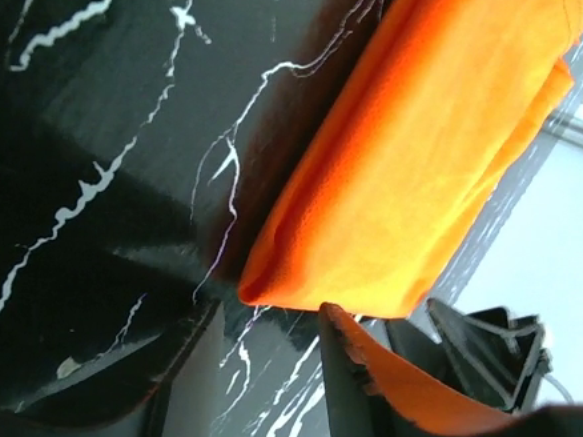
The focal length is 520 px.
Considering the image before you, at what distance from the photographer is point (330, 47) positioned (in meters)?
0.137

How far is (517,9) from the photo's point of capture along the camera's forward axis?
190 mm

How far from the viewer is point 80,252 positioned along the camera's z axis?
9.8 centimetres

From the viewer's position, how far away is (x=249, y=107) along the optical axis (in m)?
0.121

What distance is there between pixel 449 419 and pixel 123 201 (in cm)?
7.0

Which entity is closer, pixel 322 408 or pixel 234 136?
pixel 234 136

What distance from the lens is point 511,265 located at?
0.742 m

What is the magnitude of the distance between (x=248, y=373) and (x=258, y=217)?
83mm

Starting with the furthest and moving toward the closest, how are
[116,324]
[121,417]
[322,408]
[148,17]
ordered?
[322,408] > [116,324] > [148,17] > [121,417]

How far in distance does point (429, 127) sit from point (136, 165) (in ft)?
0.343

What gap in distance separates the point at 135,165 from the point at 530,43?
0.596 feet

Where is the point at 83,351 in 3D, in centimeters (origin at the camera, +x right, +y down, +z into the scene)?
(-4.6, 3.0, 11.2)

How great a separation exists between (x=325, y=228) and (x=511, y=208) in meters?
0.592

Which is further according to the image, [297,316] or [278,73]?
[297,316]

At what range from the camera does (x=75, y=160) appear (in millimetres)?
87

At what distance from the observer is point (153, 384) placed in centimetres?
8.5

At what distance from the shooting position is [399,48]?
0.472 ft

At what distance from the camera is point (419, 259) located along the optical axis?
25.0 centimetres

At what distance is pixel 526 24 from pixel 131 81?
17.1 cm

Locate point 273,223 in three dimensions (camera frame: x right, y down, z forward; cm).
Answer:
(-0.5, 0.1, 14.5)

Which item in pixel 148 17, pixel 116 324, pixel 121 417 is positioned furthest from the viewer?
pixel 116 324

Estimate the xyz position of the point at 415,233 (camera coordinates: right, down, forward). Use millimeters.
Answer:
(52, 7, 222)
